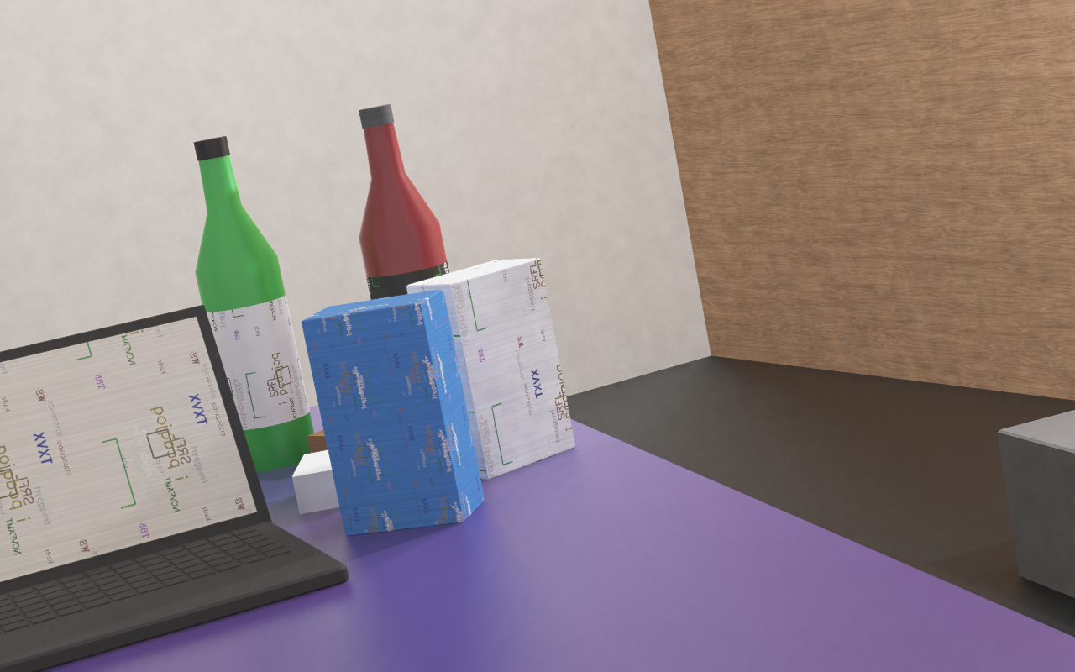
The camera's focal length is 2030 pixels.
Quick one: depth of the laptop near (131,496) (feet)? Digits only.
=> 5.1
How far back from the lens is the bottle near (250,318) (feet)? Digits only.
=> 6.0
How far from the laptop near (131,496) is the bottle near (250,318) (feet)? Digits only.
=> 1.0
